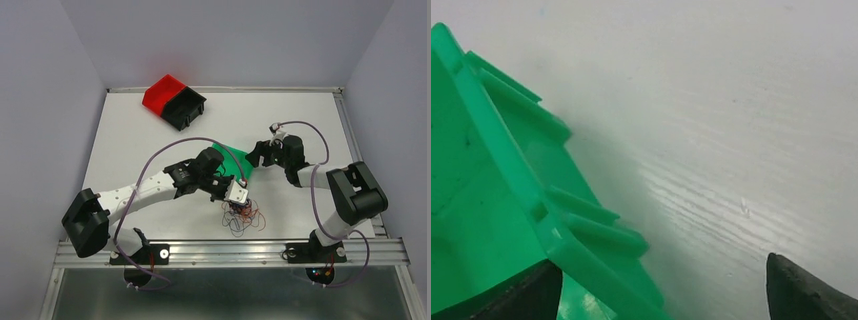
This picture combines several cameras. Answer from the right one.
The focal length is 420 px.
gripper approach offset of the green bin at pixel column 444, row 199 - 9 cm.
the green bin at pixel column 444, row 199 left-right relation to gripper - Left.
